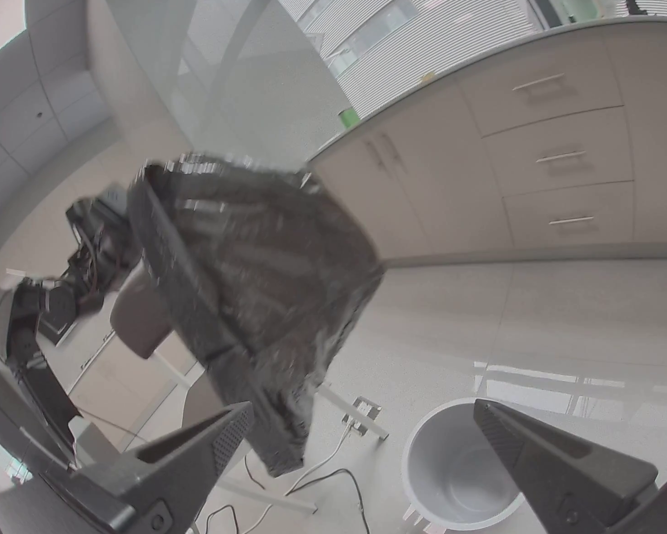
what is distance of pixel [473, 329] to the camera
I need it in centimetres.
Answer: Roughly 73.3 centimetres
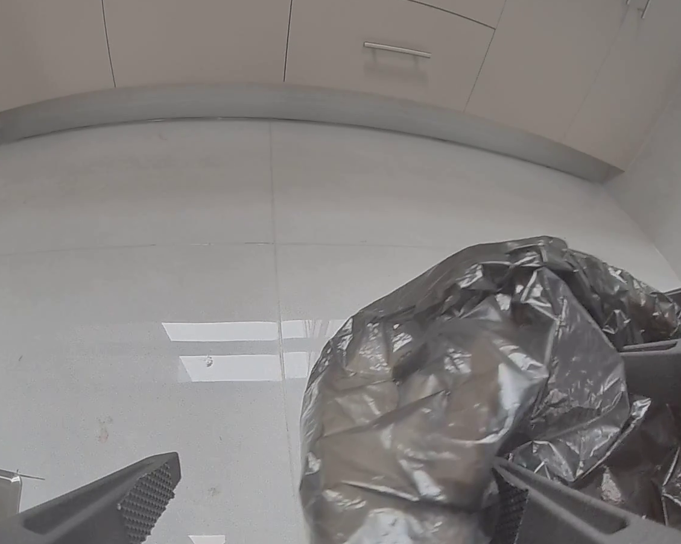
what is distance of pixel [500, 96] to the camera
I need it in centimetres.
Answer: Roughly 71.5 centimetres
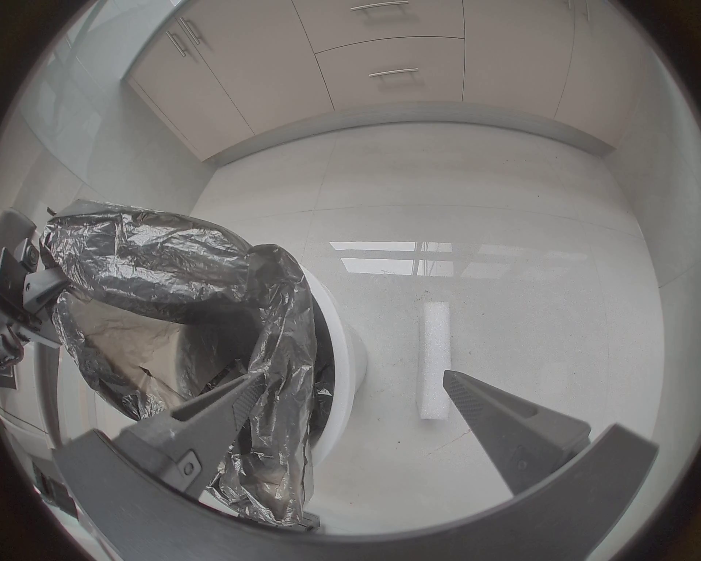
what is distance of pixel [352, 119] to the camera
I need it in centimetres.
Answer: Roughly 60.3 centimetres
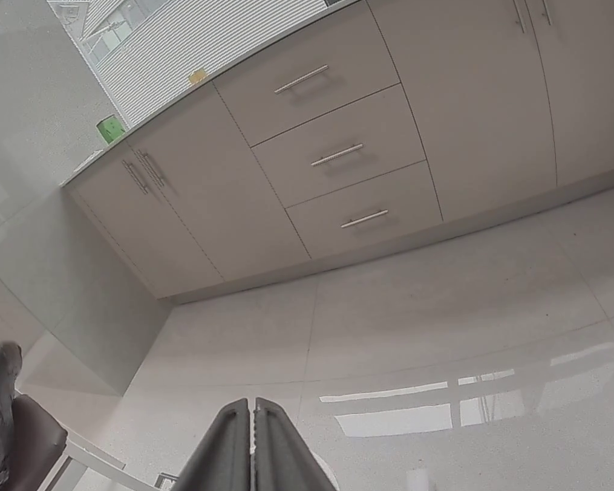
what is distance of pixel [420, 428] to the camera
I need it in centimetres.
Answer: Roughly 62.7 centimetres
